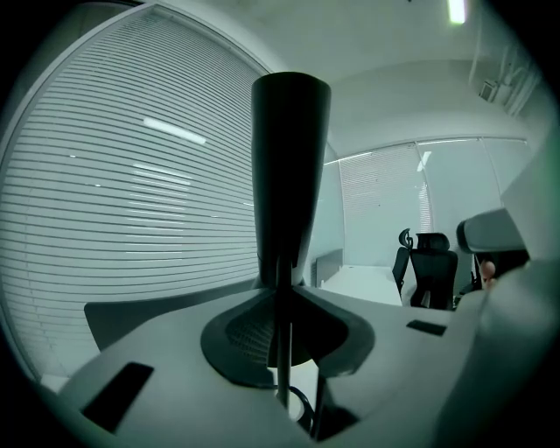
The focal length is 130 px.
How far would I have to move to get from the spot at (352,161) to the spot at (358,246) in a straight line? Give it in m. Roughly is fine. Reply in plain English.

About 1.1 meters apart.

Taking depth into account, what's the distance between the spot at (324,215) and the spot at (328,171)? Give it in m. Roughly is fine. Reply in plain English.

approx 0.5 meters

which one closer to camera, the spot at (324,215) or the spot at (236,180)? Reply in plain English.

That would be the spot at (236,180).

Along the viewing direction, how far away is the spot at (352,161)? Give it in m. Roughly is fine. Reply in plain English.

Roughly 1.6 meters.

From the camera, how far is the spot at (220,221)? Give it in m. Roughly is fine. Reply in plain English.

Approximately 0.4 meters.

